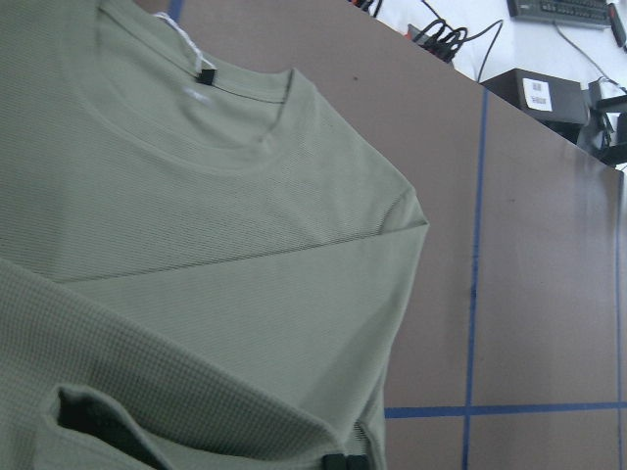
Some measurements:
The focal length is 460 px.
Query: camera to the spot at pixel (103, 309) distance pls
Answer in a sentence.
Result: The spot at pixel (103, 309) is at a depth of 0.179 m.
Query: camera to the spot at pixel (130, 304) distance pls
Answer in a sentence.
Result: The spot at pixel (130, 304) is at a depth of 0.308 m.
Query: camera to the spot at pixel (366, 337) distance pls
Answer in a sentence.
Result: The spot at pixel (366, 337) is at a depth of 0.422 m.
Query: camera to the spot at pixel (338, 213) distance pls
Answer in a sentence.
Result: The spot at pixel (338, 213) is at a depth of 0.428 m.
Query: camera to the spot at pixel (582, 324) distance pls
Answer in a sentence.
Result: The spot at pixel (582, 324) is at a depth of 0.689 m.
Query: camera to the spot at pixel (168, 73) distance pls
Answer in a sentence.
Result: The spot at pixel (168, 73) is at a depth of 0.345 m.
